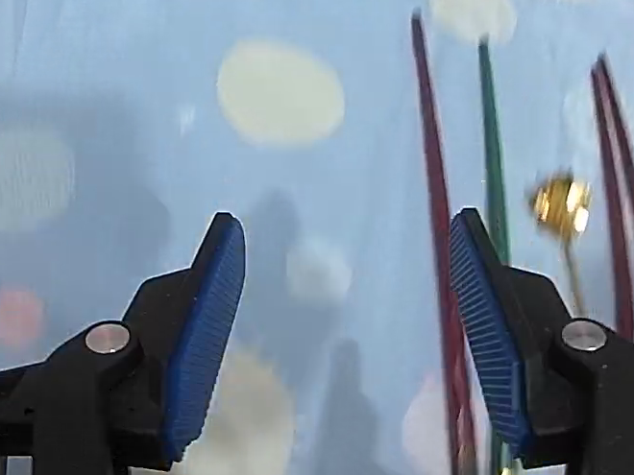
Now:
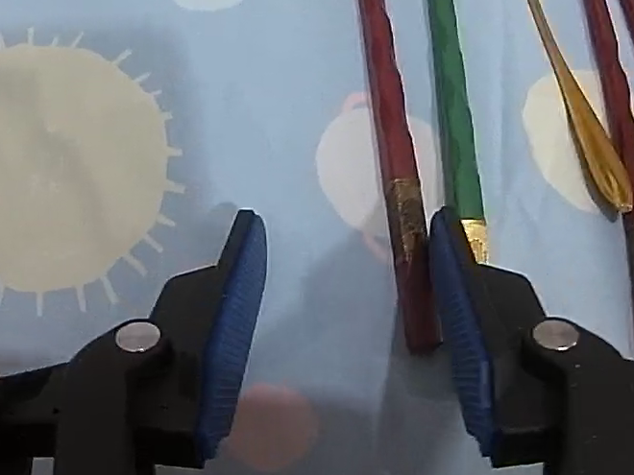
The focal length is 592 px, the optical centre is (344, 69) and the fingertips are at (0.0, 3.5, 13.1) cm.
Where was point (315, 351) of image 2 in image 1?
out of view
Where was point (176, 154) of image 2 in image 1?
[300, 419]
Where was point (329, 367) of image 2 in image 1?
out of view
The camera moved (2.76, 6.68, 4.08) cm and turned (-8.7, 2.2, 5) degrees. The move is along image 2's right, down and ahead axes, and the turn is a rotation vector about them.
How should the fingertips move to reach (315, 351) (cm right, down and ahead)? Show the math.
In image 1: out of view, so can't triangulate
Depth by eye ≈ 11.4 cm
Right of the camera ≈ -0.6 cm
Down from the camera ≈ 5.9 cm
Offset = (right, down, depth) - fingertips = (-0.6, 5.9, 11.4) - (0.0, 3.5, 13.1) = (-0.6, 2.4, -1.7) cm
Between the fingers? no
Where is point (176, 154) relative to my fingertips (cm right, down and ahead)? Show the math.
In image 1: (300, 419)
Lens distortion: too large to triangulate
Depth by eye ≈ 13.4 cm
Right of the camera = (x - centre x) * depth / focal length = (176 - 344) * 13.4 / 592 = -3.8 cm
Down from the camera = (y - centre y) * depth / focal length = (154 - 69) * 13.4 / 592 = 1.9 cm
Offset = (right, down, depth) - fingertips = (-3.8, 1.9, 13.4) - (0.0, 3.5, 13.1) = (-3.8, -1.6, 0.3) cm
Between the fingers? maybe
